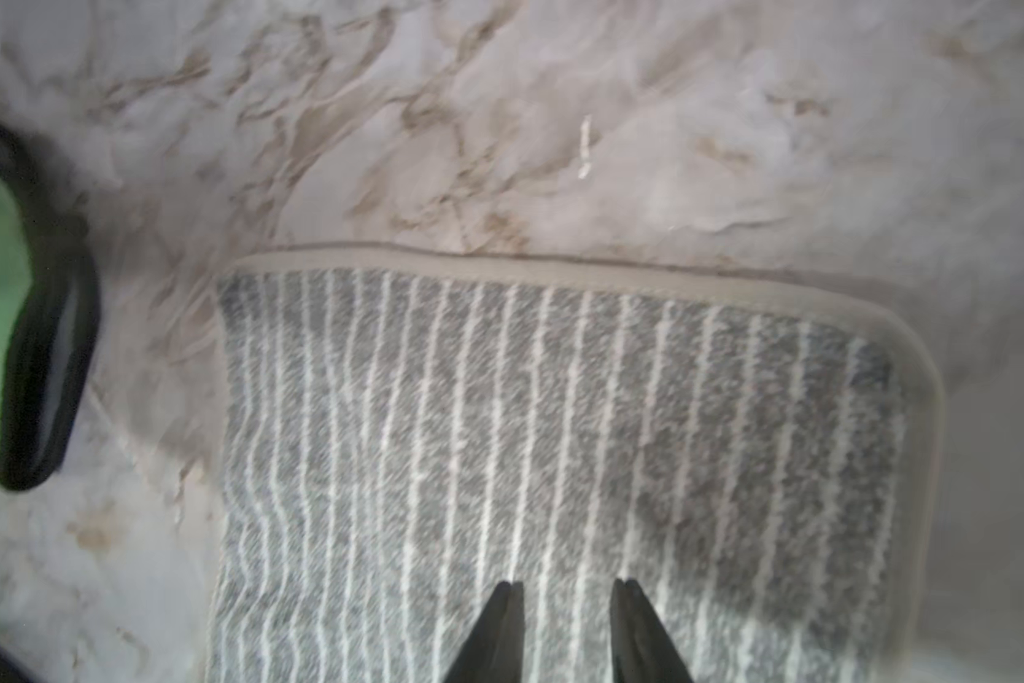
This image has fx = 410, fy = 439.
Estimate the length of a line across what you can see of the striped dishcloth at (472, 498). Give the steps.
Real span ≈ 25.9 cm
Opposite edges: (223, 489), (926, 515)
Span in pixels = √((926 − 223)² + (515 − 489)²) = 703 px
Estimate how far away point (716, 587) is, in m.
0.119
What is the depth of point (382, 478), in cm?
15.7
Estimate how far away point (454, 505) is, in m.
0.147
